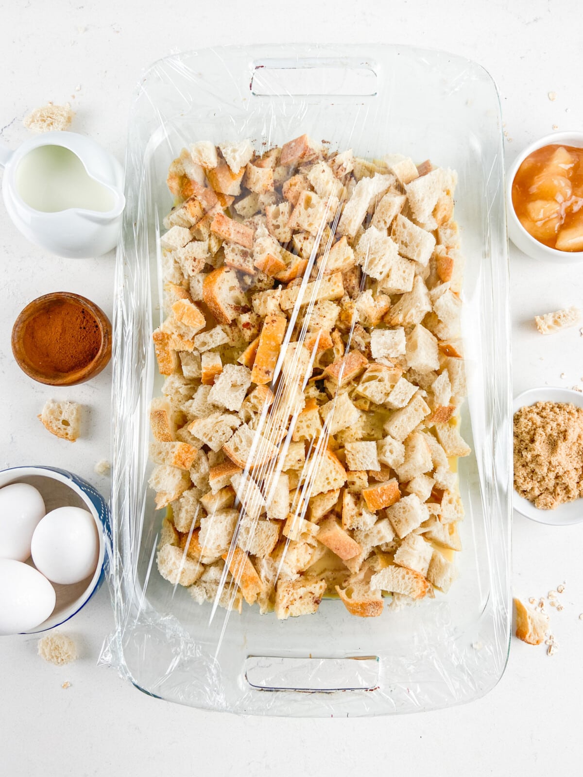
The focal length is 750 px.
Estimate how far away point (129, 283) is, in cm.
44.7
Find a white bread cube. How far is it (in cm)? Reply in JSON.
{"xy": [362, 202], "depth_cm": 41.9}
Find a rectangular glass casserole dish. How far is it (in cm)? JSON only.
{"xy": [326, 638], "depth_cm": 46.1}
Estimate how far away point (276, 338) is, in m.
0.406
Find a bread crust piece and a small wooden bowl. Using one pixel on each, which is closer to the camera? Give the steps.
Bread crust piece: at (268, 348), depth ≈ 40.5 cm
Small wooden bowl: at (61, 376), depth ≈ 47.7 cm
Compare the depths: 40.5 < 47.7
Closer: bread crust piece
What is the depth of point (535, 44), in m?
0.509
